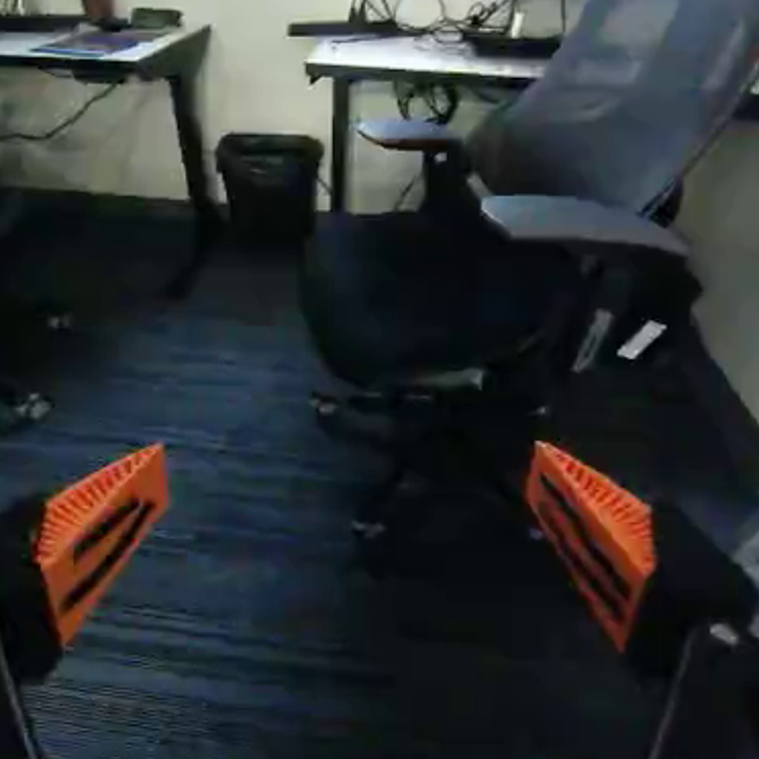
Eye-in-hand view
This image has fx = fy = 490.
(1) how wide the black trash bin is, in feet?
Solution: 1.1
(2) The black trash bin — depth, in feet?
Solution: 5.7
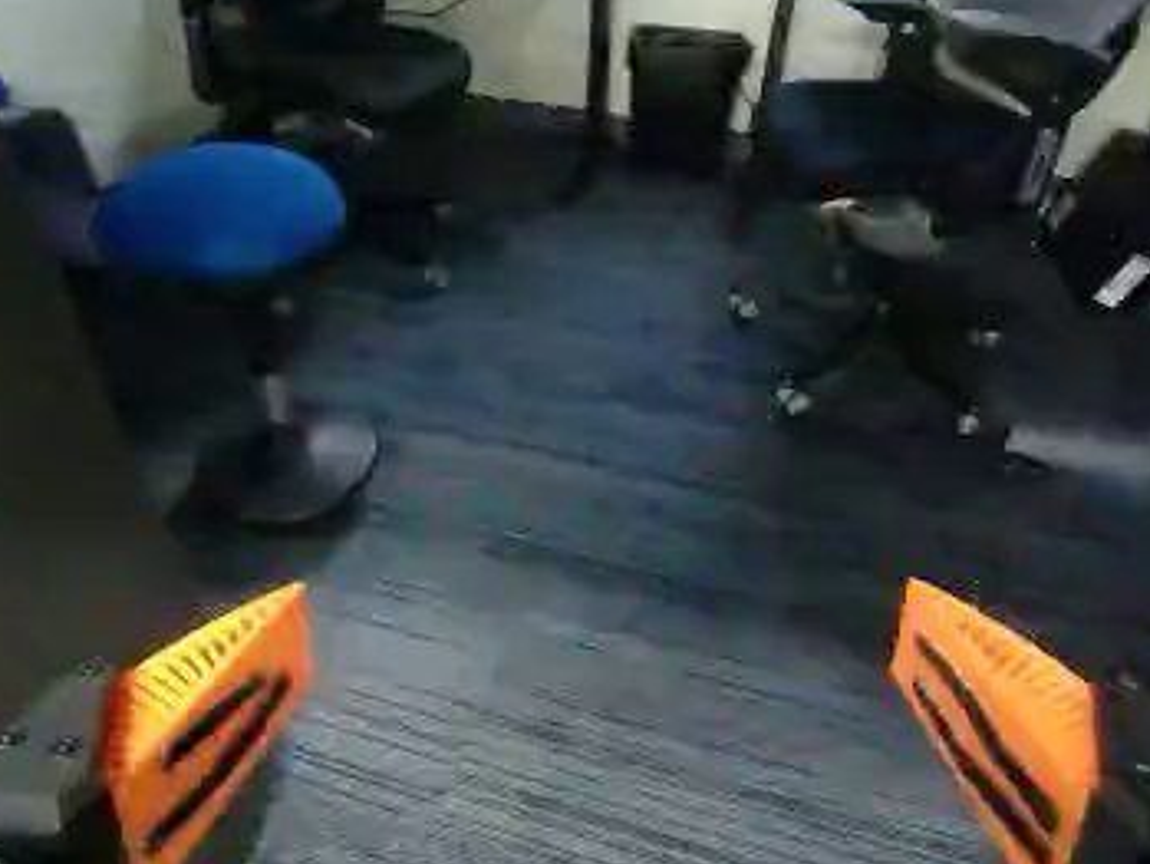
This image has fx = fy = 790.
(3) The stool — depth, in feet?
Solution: 3.4
